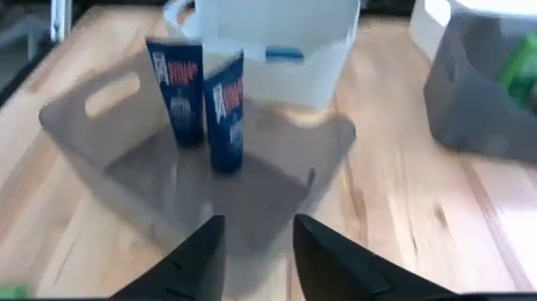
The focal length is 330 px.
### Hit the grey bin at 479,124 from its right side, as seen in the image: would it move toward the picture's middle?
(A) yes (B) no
A

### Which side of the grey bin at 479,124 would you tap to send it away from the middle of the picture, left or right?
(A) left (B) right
A

